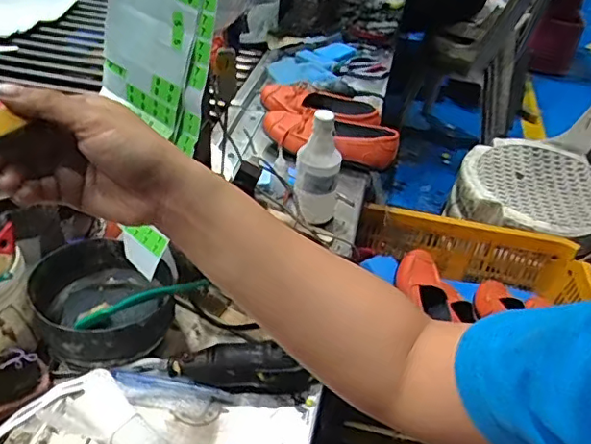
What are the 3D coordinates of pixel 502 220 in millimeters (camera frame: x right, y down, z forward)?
(465, -3, 1246)

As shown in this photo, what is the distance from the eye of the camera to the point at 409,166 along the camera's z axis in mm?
2578

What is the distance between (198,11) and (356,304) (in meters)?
0.262

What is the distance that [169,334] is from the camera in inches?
28.01

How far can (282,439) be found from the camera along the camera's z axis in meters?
0.615

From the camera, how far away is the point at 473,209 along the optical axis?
50.34 inches

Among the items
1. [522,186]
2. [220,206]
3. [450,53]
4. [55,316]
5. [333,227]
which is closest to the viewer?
[220,206]

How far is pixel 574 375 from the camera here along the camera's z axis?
25.3 cm

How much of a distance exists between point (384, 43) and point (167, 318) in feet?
3.630

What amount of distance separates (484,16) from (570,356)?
8.361ft

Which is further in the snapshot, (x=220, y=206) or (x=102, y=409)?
(x=102, y=409)

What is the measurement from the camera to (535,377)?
0.268m

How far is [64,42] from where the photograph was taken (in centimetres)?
135.6

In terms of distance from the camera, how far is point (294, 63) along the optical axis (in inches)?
50.86

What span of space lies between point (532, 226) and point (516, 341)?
0.994 m

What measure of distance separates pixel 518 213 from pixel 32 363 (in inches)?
39.56

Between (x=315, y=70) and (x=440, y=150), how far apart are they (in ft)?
5.390

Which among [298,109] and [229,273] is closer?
[229,273]

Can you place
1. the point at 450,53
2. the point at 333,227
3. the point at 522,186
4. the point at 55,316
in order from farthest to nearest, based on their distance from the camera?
the point at 450,53 → the point at 522,186 → the point at 333,227 → the point at 55,316

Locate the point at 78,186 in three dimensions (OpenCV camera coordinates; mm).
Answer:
(-132, -21, 339)

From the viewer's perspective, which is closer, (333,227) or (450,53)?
(333,227)

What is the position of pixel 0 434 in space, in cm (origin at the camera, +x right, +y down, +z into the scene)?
(-30.9, 22.3, 59.7)

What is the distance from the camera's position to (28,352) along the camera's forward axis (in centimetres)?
62.8
